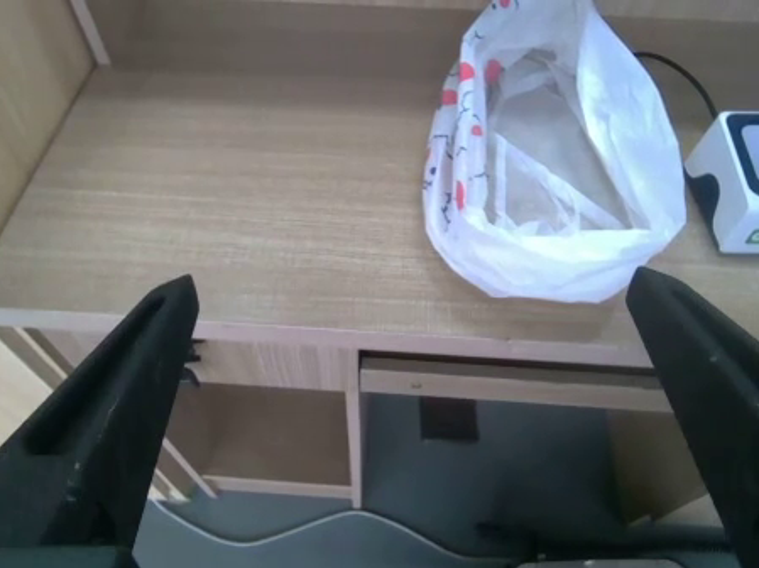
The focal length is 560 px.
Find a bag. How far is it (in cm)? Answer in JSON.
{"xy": [551, 178], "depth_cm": 50.0}
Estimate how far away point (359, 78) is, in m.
0.591
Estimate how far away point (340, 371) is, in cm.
51.2
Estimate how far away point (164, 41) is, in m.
0.624
